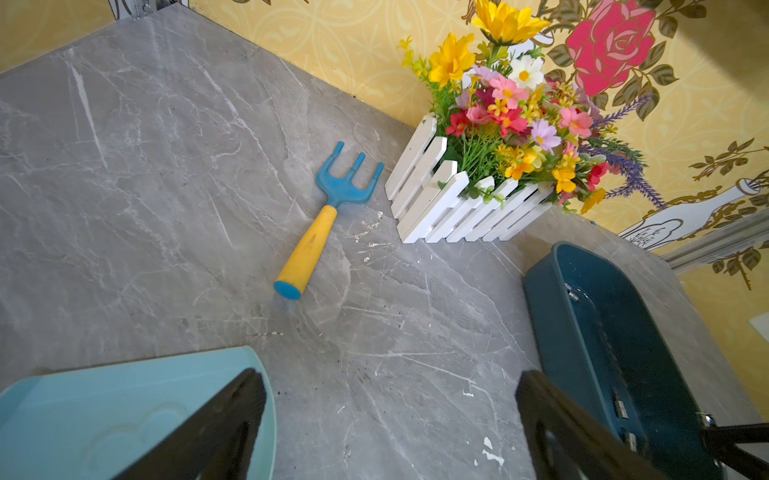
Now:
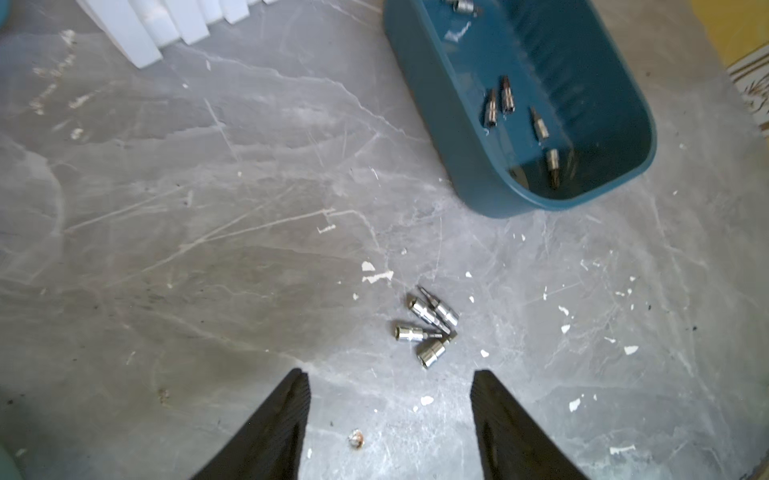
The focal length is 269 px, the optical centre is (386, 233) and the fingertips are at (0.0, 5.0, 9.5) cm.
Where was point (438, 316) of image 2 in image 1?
out of view
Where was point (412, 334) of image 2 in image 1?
out of view
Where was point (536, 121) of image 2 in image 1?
[617, 400]
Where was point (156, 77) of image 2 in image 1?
[407, 250]
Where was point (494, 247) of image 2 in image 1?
out of view
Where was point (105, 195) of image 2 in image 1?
[366, 297]
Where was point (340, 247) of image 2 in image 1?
[473, 414]
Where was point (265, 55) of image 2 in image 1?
[458, 266]
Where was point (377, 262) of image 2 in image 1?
[494, 443]
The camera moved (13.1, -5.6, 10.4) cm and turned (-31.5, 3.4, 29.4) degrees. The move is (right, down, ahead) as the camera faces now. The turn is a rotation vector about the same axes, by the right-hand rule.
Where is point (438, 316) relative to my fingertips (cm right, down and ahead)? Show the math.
Match in image 1: out of view, so can't triangulate
Estimated depth ≈ 19.4 cm
Right of the camera ≈ 3.8 cm
Down from the camera ≈ 5.7 cm
Offset = (right, down, depth) − fingertips = (3.8, 5.7, 19.4) − (0.0, 5.0, 9.5) = (3.8, 0.7, 9.9) cm
Is that point where the fingertips would close? no
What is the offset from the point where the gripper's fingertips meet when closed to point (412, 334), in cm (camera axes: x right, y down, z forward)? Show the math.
Match in image 1: out of view, so can't triangulate
Estimated depth ≈ 18.4 cm
Right of the camera ≈ 1.8 cm
Down from the camera ≈ 6.5 cm
Offset = (right, down, depth) − fingertips = (1.8, 6.5, 18.4) − (0.0, 5.0, 9.5) = (1.8, 1.5, 8.9) cm
Is that point where the fingertips would close? no
